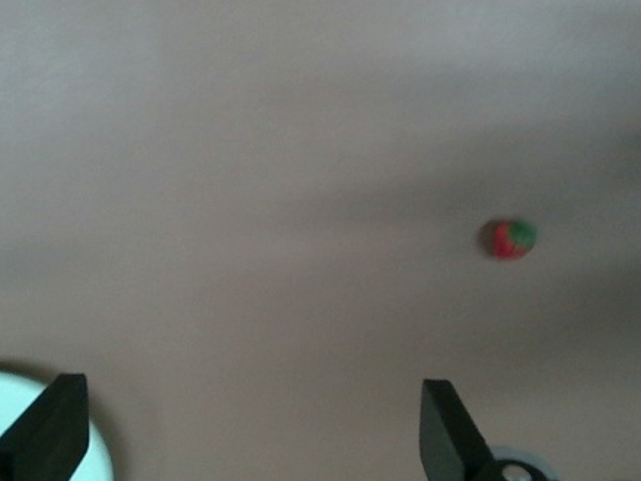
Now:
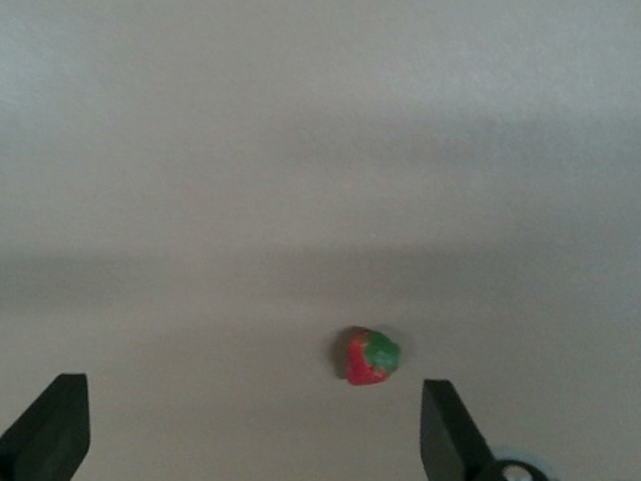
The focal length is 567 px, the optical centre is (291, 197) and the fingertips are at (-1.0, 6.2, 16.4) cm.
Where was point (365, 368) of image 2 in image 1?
[508, 248]
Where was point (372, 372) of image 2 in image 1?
[514, 249]
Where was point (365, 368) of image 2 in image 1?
[508, 248]
